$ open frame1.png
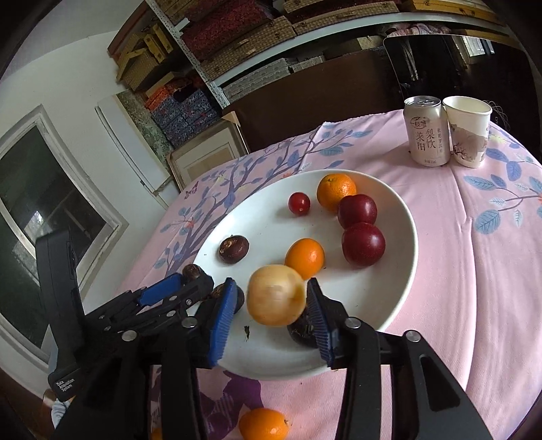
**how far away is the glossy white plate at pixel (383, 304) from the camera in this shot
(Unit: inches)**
5.1

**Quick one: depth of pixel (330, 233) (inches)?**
8.8

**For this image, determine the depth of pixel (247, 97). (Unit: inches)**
37.2

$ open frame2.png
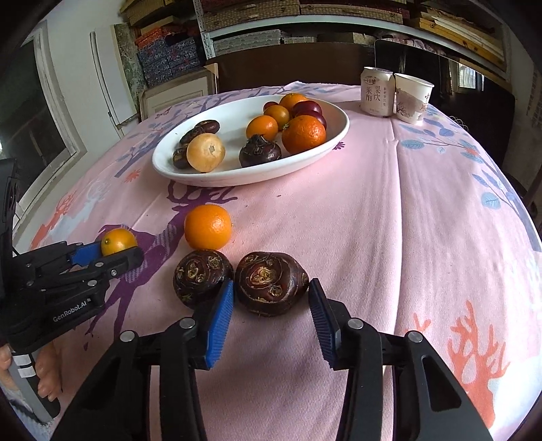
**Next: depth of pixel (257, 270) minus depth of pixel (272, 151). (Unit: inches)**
-2.7

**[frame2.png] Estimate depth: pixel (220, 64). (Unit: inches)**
34.7

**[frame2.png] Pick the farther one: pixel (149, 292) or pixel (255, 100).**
pixel (255, 100)

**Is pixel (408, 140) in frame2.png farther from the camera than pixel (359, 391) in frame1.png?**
yes

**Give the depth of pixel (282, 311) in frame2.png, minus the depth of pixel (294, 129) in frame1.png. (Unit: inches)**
-34.3

